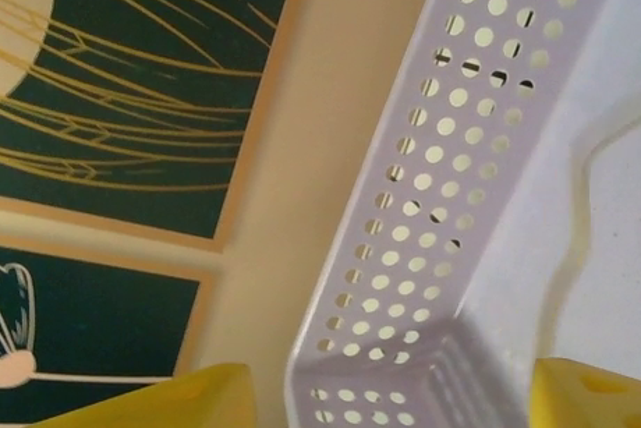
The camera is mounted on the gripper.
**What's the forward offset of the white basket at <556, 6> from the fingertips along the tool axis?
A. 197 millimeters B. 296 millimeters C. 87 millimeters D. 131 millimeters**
A

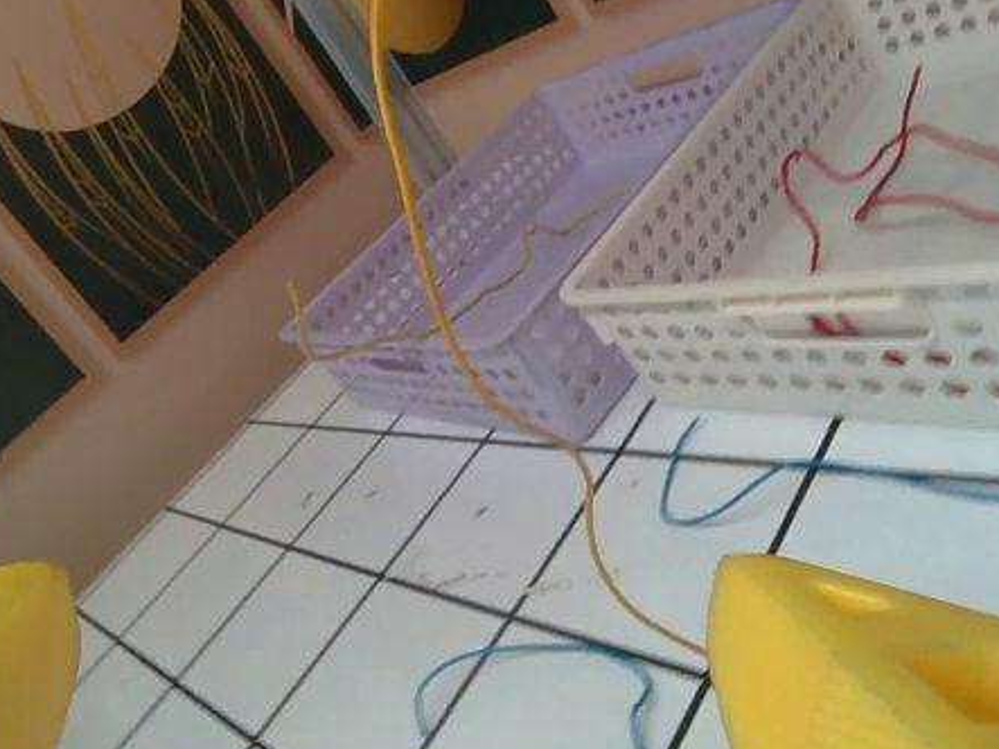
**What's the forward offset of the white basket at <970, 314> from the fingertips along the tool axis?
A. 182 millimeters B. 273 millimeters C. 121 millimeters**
A

